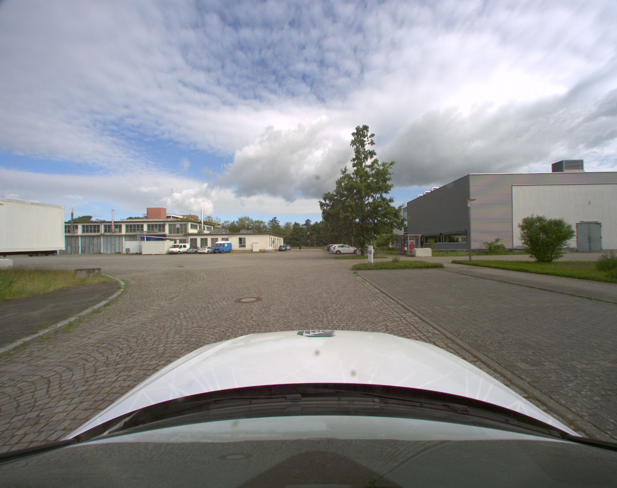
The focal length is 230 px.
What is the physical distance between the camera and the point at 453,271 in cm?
1112

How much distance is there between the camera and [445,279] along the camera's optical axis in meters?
8.86

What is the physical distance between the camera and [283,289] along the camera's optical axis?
312 inches

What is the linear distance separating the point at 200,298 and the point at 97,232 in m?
65.2

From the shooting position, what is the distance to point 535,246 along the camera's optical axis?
13.5 m

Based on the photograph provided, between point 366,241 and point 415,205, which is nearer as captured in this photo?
point 366,241

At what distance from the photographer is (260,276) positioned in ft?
37.2

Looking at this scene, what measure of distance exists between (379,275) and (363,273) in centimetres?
111

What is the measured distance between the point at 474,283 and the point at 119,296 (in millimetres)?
11615

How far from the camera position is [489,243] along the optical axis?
2323 cm

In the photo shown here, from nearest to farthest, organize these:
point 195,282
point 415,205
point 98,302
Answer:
point 98,302 → point 195,282 → point 415,205

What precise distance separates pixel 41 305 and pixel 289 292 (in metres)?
6.48

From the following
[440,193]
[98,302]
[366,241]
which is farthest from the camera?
[440,193]

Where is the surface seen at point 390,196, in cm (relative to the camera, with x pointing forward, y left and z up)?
(2439, -817, 476)

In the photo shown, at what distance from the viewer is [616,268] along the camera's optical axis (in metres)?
7.78

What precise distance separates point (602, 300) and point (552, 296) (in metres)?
0.84

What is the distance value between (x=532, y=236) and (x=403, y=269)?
7933mm

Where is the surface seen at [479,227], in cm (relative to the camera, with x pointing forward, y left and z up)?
(2490, -1798, 162)

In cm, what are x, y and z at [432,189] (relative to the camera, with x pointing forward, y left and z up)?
(3499, -1811, 794)

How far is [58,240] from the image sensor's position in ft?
41.8

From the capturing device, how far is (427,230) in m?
34.7

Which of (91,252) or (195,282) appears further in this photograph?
(91,252)

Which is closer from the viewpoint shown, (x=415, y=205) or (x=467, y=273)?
(x=467, y=273)
